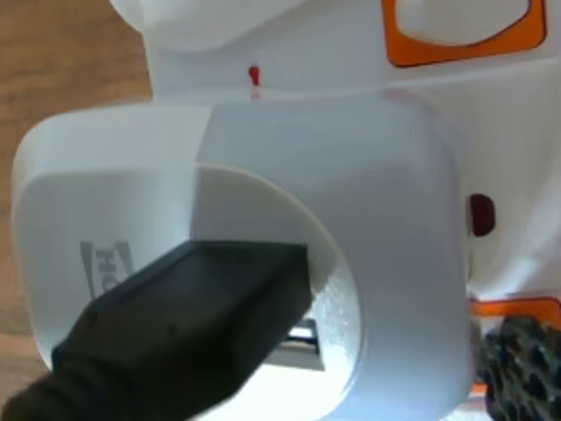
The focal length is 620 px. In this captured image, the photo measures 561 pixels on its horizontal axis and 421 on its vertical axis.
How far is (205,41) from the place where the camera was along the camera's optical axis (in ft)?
0.331

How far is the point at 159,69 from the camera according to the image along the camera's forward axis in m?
0.107

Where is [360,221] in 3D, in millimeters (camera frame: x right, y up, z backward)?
(9, -1, -73)

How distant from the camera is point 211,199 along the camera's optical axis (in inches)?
2.96

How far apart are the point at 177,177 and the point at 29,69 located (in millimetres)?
93

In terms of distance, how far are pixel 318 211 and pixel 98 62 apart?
0.296 ft

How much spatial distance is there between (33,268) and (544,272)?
0.078 meters

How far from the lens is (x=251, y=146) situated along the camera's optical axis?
0.076 meters

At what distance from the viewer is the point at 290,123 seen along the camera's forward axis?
3.05 inches

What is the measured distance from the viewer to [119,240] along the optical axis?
8.2cm

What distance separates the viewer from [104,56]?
140 mm

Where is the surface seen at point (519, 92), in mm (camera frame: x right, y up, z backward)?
(33, 17, -95)

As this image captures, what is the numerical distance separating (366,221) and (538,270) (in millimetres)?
43

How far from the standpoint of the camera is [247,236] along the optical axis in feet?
0.244

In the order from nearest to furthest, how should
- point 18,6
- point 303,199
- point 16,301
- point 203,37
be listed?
point 303,199, point 203,37, point 18,6, point 16,301

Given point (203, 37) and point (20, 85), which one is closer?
point (203, 37)

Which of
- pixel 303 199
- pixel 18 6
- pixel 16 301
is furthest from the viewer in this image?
pixel 16 301

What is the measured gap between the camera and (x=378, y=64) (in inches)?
3.81

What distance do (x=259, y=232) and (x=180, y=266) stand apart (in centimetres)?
1.0

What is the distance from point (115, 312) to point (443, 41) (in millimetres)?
62

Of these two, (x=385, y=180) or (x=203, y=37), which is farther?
(x=203, y=37)

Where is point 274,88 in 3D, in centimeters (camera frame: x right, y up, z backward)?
(-0.1, 2.0, -10.3)

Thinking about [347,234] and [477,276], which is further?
[477,276]
